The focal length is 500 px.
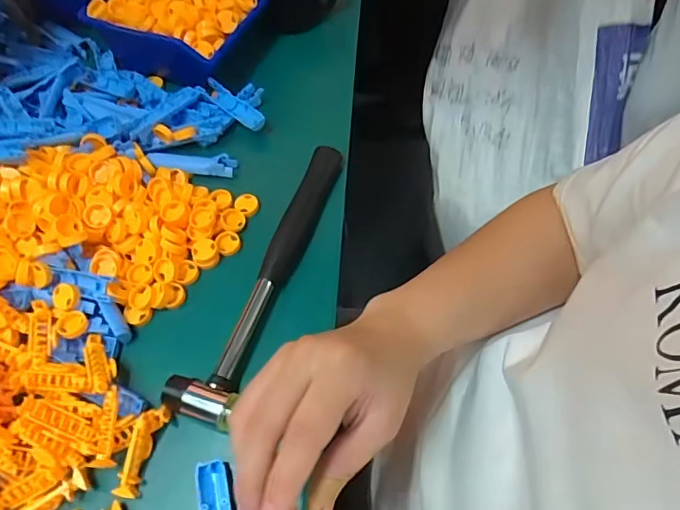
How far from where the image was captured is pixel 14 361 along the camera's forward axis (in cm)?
34.1

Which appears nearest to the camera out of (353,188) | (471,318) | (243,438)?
(243,438)

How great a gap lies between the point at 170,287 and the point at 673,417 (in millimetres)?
324

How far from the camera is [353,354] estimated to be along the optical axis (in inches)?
9.92

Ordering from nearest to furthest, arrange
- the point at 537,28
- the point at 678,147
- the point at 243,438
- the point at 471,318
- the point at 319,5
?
the point at 243,438, the point at 678,147, the point at 471,318, the point at 319,5, the point at 537,28

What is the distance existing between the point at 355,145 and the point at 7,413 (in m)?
1.108

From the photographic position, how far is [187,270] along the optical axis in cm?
39.4

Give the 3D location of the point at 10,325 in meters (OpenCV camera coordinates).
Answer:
(-0.226, 0.049, 0.348)

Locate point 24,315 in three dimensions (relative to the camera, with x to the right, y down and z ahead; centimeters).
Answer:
(-22.2, 4.3, 35.7)

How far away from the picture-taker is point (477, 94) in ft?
2.674

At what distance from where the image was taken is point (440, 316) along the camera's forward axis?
1.078 ft

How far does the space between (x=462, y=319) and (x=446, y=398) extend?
76 millimetres

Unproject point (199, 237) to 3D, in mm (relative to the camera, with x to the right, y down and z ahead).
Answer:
(-110, -13, 396)

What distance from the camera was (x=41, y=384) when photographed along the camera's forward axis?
13.07 inches

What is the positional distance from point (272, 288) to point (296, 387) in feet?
0.424

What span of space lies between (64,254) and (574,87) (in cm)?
74.7

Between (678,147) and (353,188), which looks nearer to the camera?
(678,147)

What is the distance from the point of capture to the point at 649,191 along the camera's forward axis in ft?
0.960

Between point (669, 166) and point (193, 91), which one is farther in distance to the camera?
point (193, 91)

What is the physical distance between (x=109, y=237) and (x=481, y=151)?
2.055 feet

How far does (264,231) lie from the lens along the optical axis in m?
0.670

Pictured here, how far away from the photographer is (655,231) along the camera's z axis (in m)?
0.257

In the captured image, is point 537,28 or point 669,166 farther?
point 537,28
